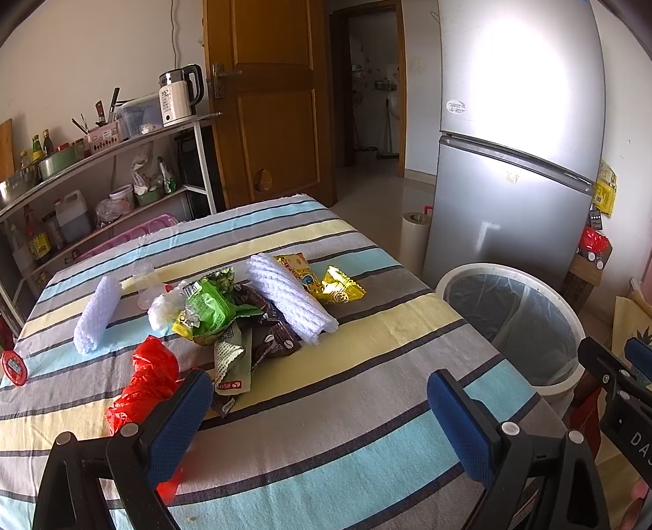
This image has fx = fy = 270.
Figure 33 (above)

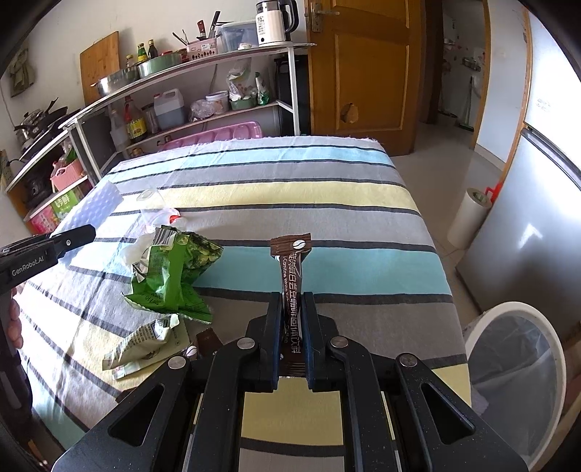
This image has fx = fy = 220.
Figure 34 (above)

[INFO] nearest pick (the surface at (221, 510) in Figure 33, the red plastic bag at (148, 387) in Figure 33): The surface at (221, 510) in Figure 33.
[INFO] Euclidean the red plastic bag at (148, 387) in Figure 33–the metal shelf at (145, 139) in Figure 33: 1.11 metres.
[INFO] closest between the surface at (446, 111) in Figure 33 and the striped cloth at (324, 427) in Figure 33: The striped cloth at (324, 427) in Figure 33.
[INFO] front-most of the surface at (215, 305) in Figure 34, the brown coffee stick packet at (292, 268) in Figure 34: The brown coffee stick packet at (292, 268) in Figure 34.
